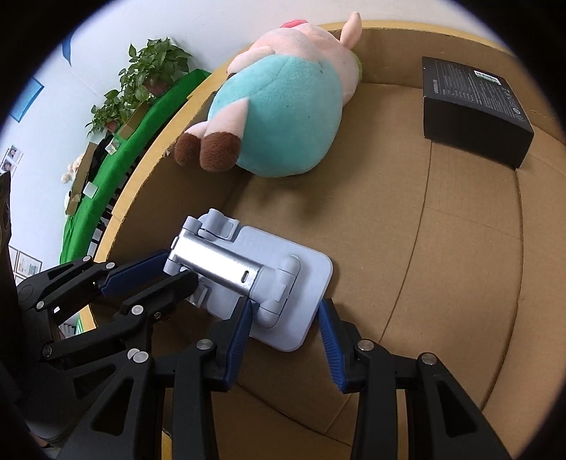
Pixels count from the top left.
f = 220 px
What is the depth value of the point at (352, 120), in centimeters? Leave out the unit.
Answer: 17.7
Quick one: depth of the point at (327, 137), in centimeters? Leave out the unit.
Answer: 13.5
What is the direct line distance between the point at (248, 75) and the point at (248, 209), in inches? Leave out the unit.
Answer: 4.3
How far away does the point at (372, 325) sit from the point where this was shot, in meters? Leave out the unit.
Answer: 0.114
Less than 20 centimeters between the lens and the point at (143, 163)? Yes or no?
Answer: No.
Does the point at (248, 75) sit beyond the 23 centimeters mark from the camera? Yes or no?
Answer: No.
